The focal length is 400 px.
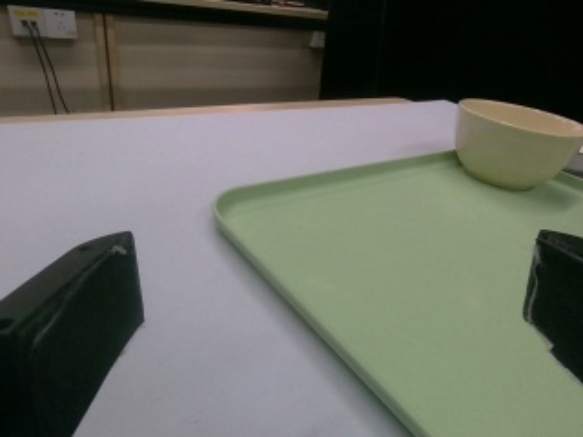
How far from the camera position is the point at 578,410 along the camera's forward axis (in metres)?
0.17

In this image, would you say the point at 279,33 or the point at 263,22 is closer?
the point at 263,22

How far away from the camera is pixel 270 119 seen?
492mm

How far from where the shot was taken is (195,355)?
175 millimetres

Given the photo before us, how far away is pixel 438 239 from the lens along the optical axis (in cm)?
28.5

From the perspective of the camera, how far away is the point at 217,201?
0.897 ft

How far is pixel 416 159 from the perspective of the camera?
396 mm

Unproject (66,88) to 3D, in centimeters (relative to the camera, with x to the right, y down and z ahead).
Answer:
(-76.0, -44.0, 133.2)

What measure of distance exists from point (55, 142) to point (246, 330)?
10.94 inches

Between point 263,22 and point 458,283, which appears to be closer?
point 458,283

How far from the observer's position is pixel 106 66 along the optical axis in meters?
1.38

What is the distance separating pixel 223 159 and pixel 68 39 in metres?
1.24

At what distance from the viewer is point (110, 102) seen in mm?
1439

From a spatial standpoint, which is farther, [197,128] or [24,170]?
[197,128]

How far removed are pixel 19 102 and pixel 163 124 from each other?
115.6 cm

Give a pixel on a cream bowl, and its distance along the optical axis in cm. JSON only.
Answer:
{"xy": [514, 141], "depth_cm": 34.1}

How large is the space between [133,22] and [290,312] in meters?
1.48

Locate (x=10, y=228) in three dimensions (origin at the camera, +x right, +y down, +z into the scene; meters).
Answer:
(-0.170, 0.006, 0.238)
